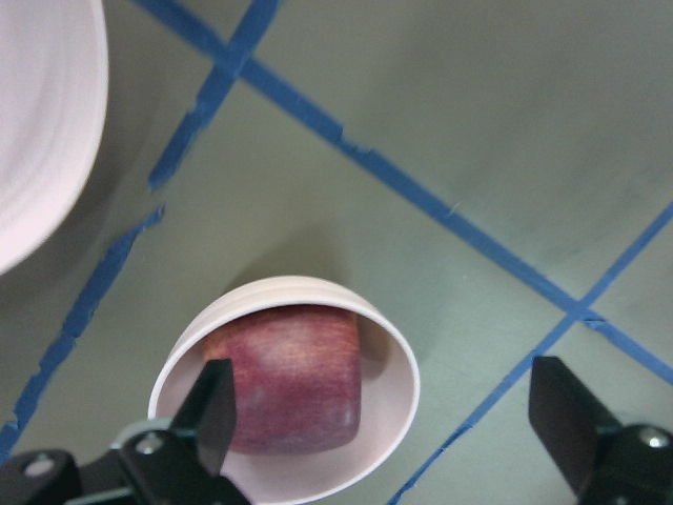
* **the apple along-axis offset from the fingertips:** 1.1 inches
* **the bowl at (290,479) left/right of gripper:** Left
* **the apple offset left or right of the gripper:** 1.3 inches left
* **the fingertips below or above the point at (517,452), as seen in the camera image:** Above
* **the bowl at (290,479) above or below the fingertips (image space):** Below
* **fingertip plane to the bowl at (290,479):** 2.9 inches
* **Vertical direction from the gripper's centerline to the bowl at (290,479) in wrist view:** Down
